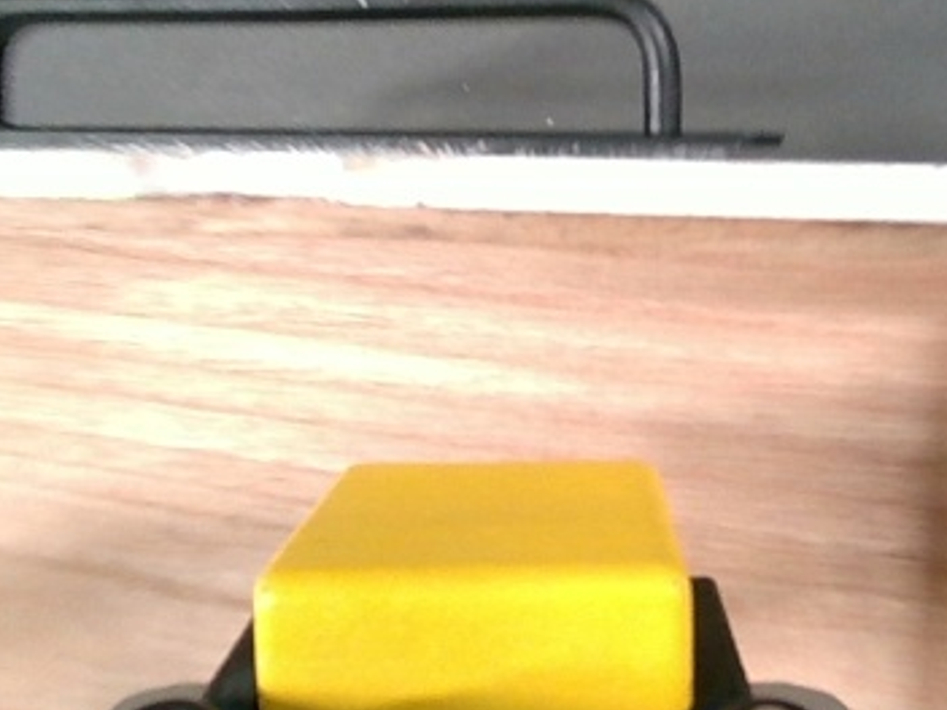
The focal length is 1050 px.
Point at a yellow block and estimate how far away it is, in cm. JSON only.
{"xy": [470, 630], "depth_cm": 11.8}
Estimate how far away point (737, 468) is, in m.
0.26
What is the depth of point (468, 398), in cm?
26.6
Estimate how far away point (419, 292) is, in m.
0.26
